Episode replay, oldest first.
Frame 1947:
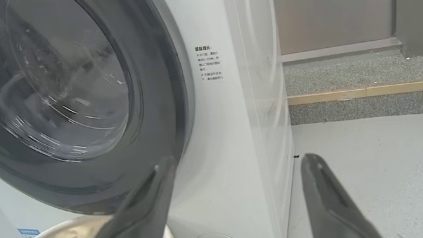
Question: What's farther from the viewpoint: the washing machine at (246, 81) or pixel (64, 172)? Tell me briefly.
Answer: Pixel (64, 172), by depth.

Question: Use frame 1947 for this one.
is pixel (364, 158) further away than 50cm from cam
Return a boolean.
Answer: True

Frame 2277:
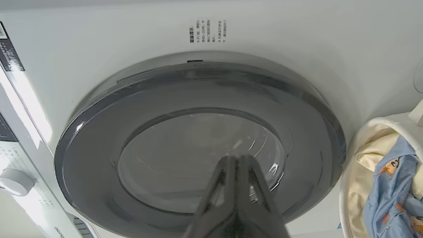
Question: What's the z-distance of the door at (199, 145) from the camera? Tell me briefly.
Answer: 58.8cm.

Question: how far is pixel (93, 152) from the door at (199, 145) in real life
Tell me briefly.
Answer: Approximately 18.0cm.

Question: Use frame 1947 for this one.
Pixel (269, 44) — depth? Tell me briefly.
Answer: Around 68.5cm.

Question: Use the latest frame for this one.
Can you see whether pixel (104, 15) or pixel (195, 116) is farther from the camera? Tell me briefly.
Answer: Pixel (195, 116), I'd say.

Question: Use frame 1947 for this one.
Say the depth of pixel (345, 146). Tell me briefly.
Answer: Estimated at 99.0cm.

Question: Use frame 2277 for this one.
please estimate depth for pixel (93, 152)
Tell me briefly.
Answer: Roughly 50.3cm.

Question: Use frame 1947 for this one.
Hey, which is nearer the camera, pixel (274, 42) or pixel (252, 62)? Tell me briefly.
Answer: It's pixel (252, 62).

